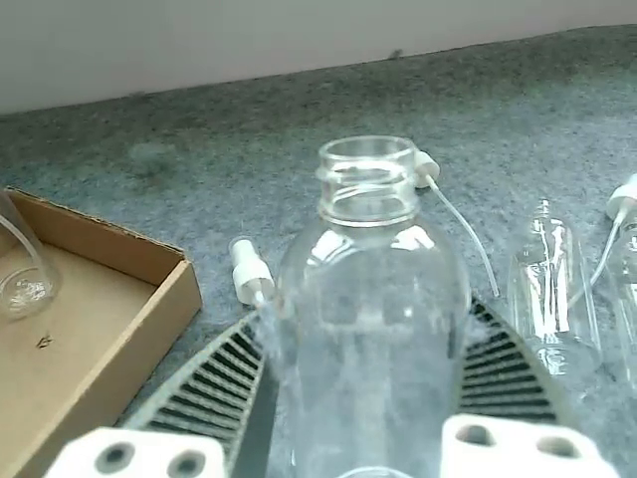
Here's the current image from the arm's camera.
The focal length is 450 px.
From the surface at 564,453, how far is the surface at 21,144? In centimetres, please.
44.2 centimetres

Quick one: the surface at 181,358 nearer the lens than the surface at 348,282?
No

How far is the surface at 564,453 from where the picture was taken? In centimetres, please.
7.4 centimetres

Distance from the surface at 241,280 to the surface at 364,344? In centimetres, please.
16.7 centimetres

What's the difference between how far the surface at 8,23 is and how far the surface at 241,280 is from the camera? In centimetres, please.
10.9 centimetres

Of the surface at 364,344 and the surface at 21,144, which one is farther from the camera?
The surface at 21,144

